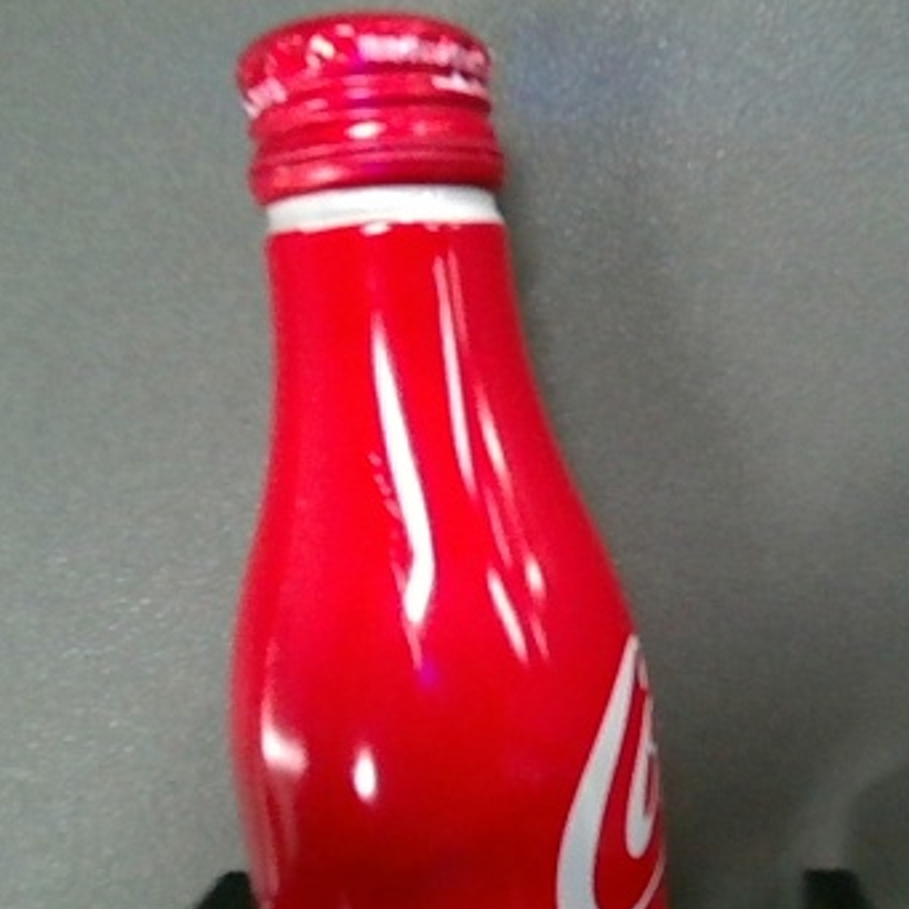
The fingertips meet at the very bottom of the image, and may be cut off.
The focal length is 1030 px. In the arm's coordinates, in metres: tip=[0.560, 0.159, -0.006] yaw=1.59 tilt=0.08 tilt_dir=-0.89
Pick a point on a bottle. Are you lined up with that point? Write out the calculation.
Bottle: pixel (451, 779)
Where the gripper would land: (526, 900)
Gap right in the image: about -0.001 m
Gap up in the image: about 0.038 m
Image right, in the arm's axes = (cos(yaw), sin(yaw)) = (cos(1.59), sin(1.59)) = (-0.019, 1.000)
Image up, in the arm's axes = (-sin(yaw), cos(yaw)) = (-1.000, -0.019)
Move = gap right * image right + gap up * image up = -0.001 * (-0.019, 1.000) + 0.038 * (-1.000, -0.019) = (-0.038, -0.002) m
New position = tip + move = (0.560, 0.159) + (-0.038, -0.002) = (0.522, 0.157) m
Length of the move = sqrt((-0.038)^2 + (-0.002)^2) = 0.038 m
Lined up (within 0.02 m)? 0.038 >= 0.02, so no
